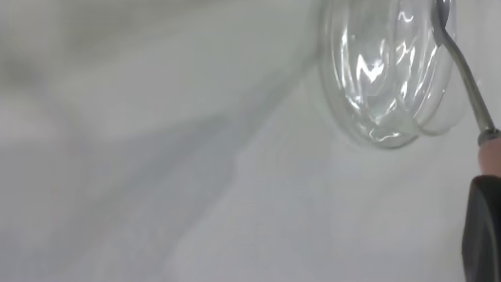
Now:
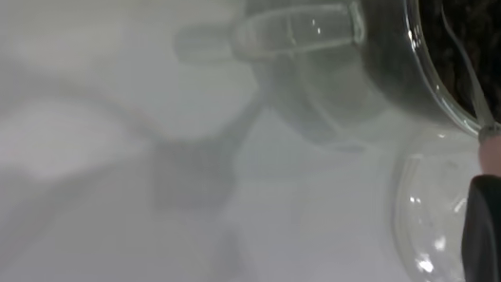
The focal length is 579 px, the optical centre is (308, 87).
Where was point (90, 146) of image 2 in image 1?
out of view
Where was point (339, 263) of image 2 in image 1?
[253, 88]
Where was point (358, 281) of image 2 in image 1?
[273, 113]
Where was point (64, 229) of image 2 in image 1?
out of view
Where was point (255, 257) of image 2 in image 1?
[144, 66]
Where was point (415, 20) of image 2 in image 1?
out of view
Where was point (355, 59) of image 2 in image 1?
out of view
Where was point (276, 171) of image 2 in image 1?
out of view
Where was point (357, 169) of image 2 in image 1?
out of view
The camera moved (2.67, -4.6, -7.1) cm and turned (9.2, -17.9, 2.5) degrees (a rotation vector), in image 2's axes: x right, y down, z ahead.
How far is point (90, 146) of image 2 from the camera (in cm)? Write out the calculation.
In image 1: out of view, so can't triangulate
Depth by eye ≈ 19.5 cm
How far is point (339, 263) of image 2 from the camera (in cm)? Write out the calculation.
In image 1: (253, 88)
Lens distortion: small
Corrected for the turn = (253, 88) rotated by (-9.2, 17.9, -2.5) degrees = (439, 182)
Parallax in x = 439 − 339 = 100 px
Pixels from centre = 439 − 308 = 131 px
Depth = (focal length × move right − pixels from centre × move ahead) / parallax = (579 × 2.67 − 131 × (-7.1)) / 100 = (1545.93 − (-930.1)) / 100 = 2476.03 / 100 = 24.8 cm
